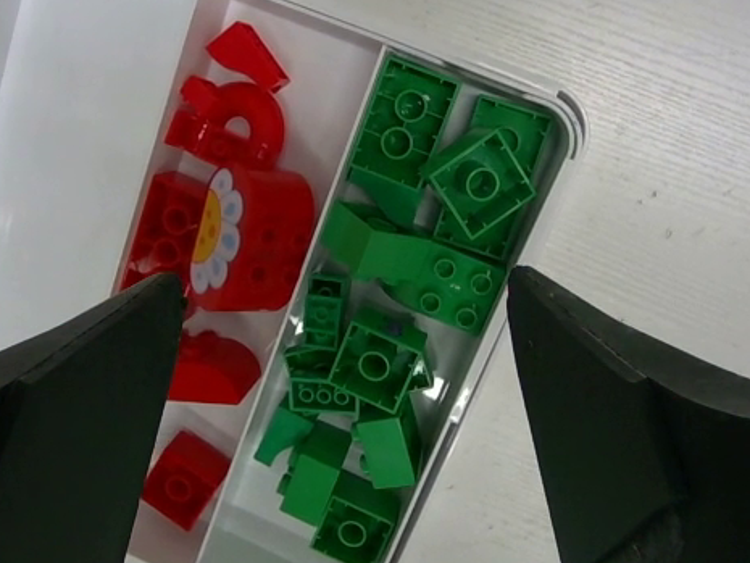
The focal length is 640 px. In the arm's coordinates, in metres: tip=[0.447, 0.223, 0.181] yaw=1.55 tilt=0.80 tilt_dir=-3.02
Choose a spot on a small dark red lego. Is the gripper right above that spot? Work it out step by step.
Small dark red lego: pixel (189, 471)
Going straight down, the gripper lands at: (391, 228)
Offset right in the image ≈ -0.102 m
Offset up in the image ≈ -0.123 m
Image right, in the arm's axes = (cos(yaw), sin(yaw)) = (cos(1.55), sin(1.55)) = (0.021, 1.000)
Image up, in the arm's axes = (-sin(yaw), cos(yaw)) = (-1.000, 0.021)
Move = offset right * image right + offset up * image up = -0.102 * (0.021, 1.000) + (-0.123) * (-1.000, 0.021) = (0.121, -0.105) m
New position = tip + move = (0.447, 0.223) + (0.121, -0.105) = (0.568, 0.118) m
Distance to move = sqrt(0.121^2 + (-0.105)^2) = 0.160 m
Lined up (within 0.02 m)? 0.160 >= 0.02, so no
